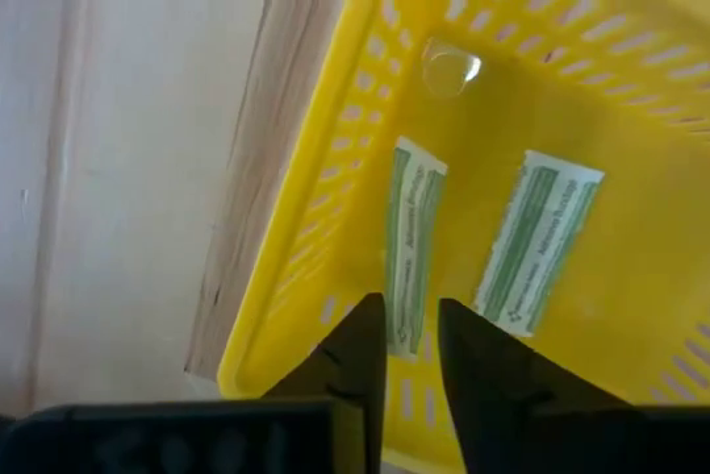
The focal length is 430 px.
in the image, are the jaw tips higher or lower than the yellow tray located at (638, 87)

Lower.

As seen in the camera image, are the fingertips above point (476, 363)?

Yep.

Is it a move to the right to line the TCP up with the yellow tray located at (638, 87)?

Yep.

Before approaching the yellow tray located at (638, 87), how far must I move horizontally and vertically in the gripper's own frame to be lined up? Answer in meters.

0.056 meters right / 0.055 meters up.

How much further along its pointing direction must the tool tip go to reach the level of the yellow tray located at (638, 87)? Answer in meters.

0.018 meters.

